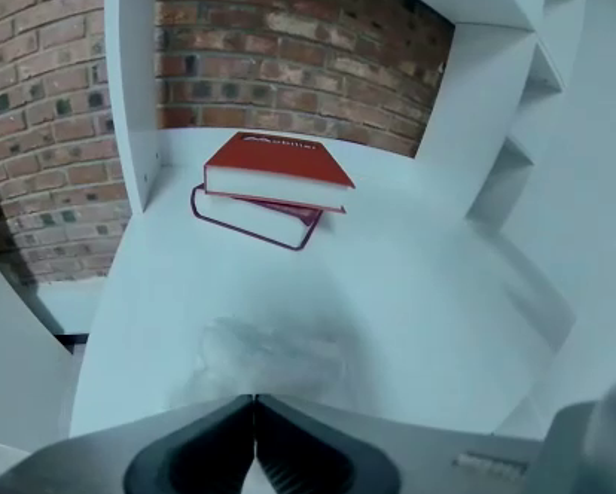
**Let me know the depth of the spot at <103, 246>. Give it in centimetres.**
Around 49.2 cm.

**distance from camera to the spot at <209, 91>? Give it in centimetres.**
Roughly 42.3 cm.

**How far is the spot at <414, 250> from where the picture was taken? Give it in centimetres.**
The depth is 36.1 cm.

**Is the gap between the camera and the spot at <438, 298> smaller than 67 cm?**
Yes.

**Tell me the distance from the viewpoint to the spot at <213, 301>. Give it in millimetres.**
Maybe 182 mm.

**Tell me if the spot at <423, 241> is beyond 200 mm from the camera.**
Yes.

